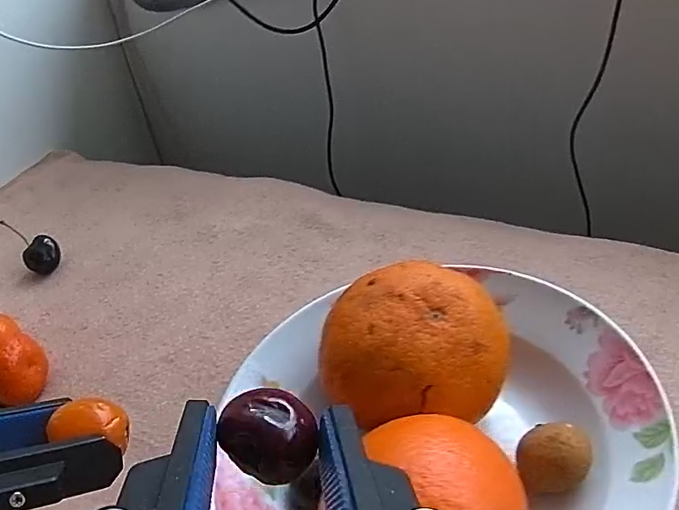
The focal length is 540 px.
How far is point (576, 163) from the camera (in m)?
0.366
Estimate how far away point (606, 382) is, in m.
0.185
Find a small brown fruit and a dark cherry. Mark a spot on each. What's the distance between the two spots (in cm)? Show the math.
Small brown fruit: at (553, 455), depth ≈ 16.5 cm
Dark cherry: at (268, 436), depth ≈ 11.8 cm
Offset in the image plane ≈ 10.6 cm
Depth offset = 16.5 - 11.8 = 4.7 cm
Total distance = √(offset in the image plane² + depth offset²) = √(10.6² + 4.7²) = 11.6 cm
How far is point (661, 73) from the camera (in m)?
0.293
